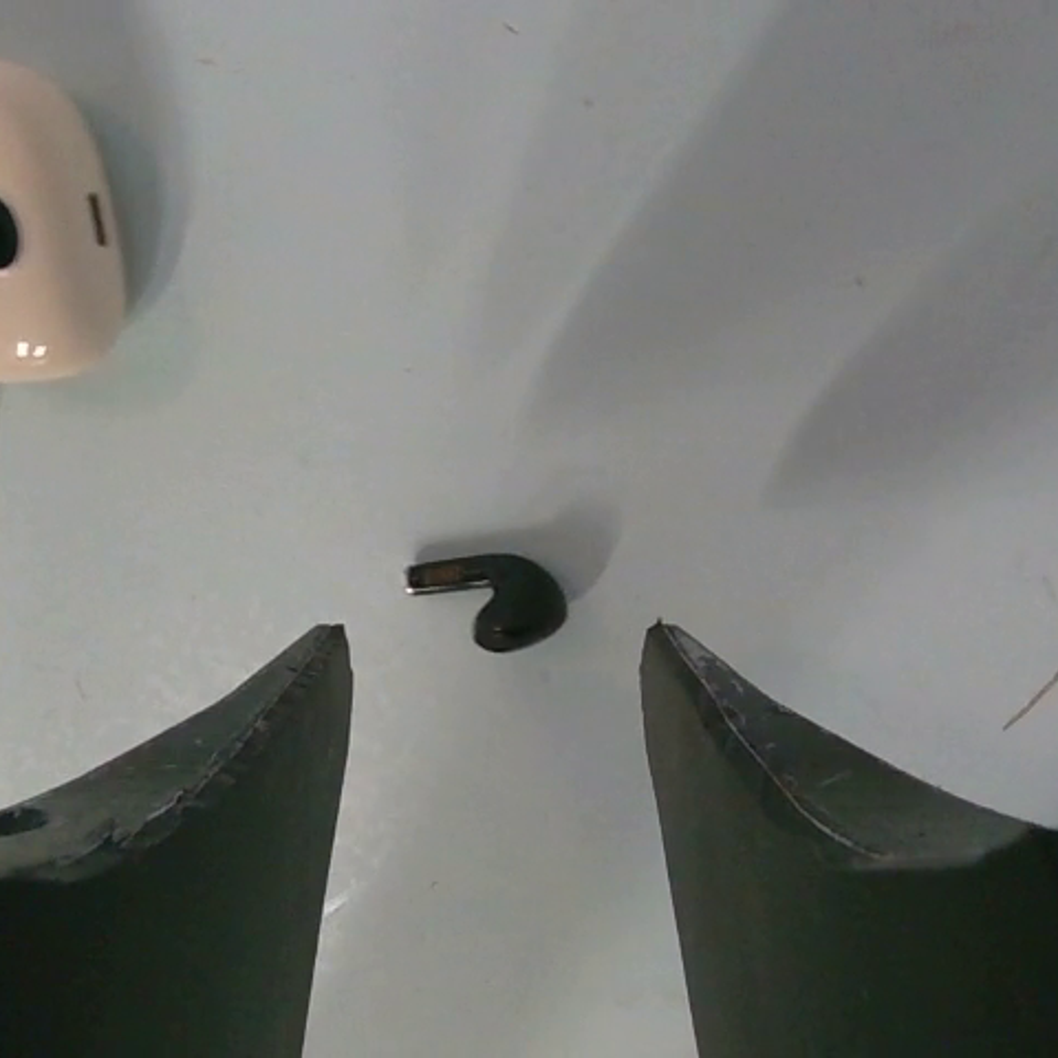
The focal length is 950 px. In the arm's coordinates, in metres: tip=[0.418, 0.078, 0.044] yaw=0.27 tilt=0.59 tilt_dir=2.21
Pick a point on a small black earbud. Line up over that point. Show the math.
Small black earbud: at (521, 618)
Spot straight below the gripper: (530, 580)
Offset right in the picture ≈ -0.002 m
Offset up in the picture ≈ -0.006 m
Picture right, in the arm's axes = (cos(yaw), sin(yaw)) = (cos(0.27), sin(0.27)) = (0.964, 0.267)
Picture up, in the arm's axes = (-sin(yaw), cos(yaw)) = (-0.267, 0.964)
Move = offset right × picture right + offset up × picture up = -0.002 × (0.964, 0.267) + (-0.006) × (-0.267, 0.964) = (0.000, -0.006) m
Target = tip + move = (0.418, 0.078) + (0.000, -0.006) = (0.418, 0.072) m
Length of the move = √(0.000² + (-0.006)²) = 0.006 m
Lined up before moving (within 0.02 m)? 0.006 < 0.02, so yes
